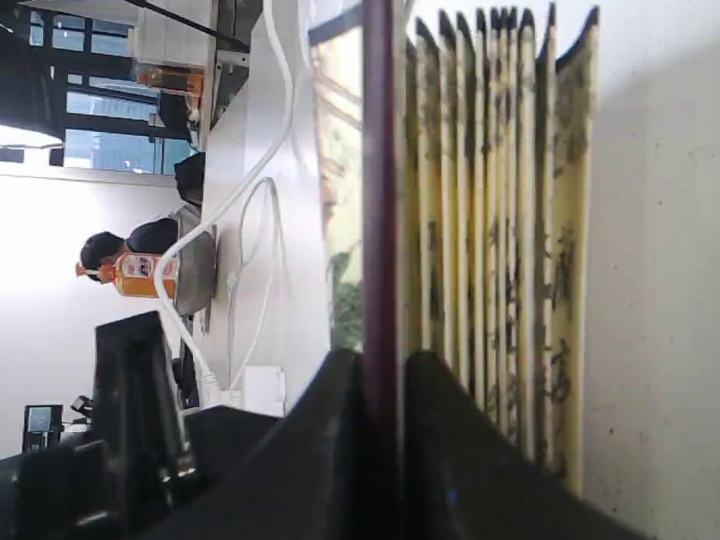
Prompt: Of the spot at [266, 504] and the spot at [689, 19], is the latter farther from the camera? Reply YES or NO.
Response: YES.

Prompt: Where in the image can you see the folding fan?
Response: [491, 223]

